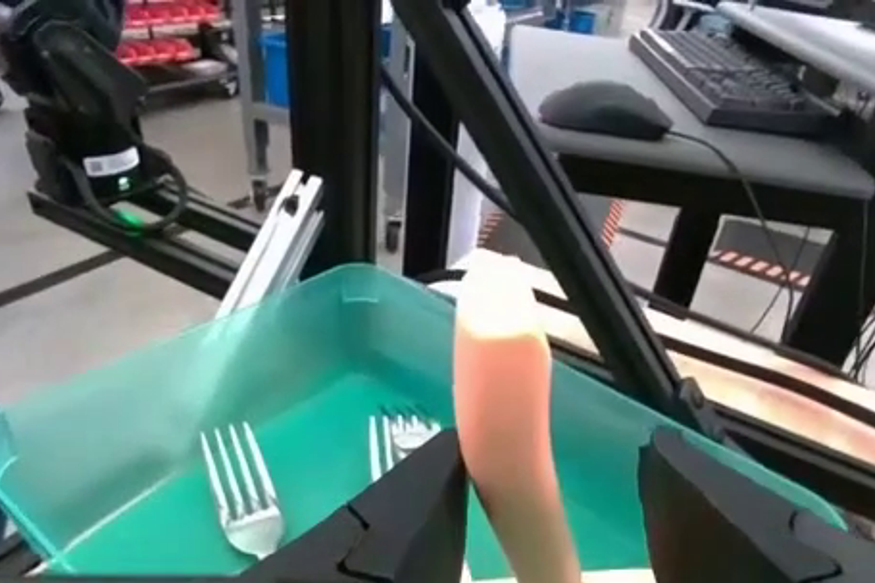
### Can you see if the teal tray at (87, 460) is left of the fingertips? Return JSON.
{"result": true}

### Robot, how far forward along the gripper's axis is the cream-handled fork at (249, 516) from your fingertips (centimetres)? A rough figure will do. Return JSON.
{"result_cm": 12}

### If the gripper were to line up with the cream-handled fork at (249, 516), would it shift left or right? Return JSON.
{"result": "left"}

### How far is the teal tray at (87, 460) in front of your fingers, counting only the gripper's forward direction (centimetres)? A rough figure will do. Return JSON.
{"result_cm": 12}

